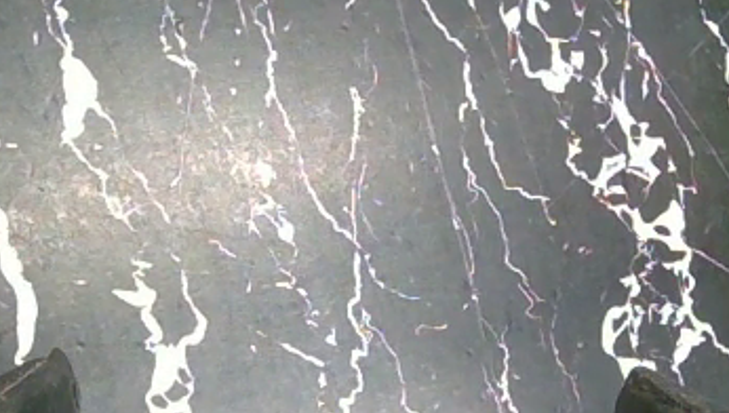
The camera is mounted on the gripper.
what is distance of pixel column 443, row 359 to the camera
Depth: 347 millimeters.
Which has more distance from the camera: pixel column 439, row 62 or pixel column 93, row 43?
Pixel column 439, row 62 is further away.
Depth of pixel column 22, row 24 from the viewer?
302 millimeters, roughly.
How far away from the viewer does pixel column 264, row 401 sit?
Depth: 318 millimeters.
Depth estimate for pixel column 321, row 97, please.
About 340 millimeters from the camera.
For the log: distance between pixel column 439, row 62 and pixel column 22, row 24?
154 millimeters or so.
what depth is pixel column 178, row 62 at
320 millimeters from the camera.
